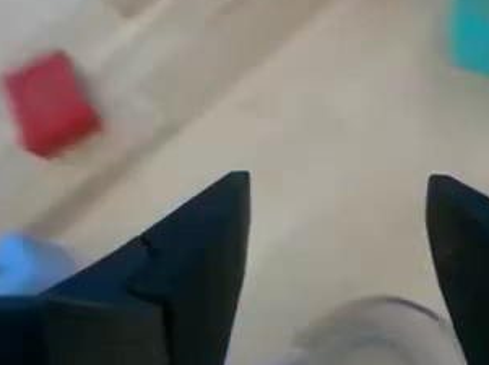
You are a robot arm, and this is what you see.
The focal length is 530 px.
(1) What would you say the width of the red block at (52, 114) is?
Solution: 4.5 cm
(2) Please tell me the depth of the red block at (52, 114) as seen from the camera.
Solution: 33.1 cm
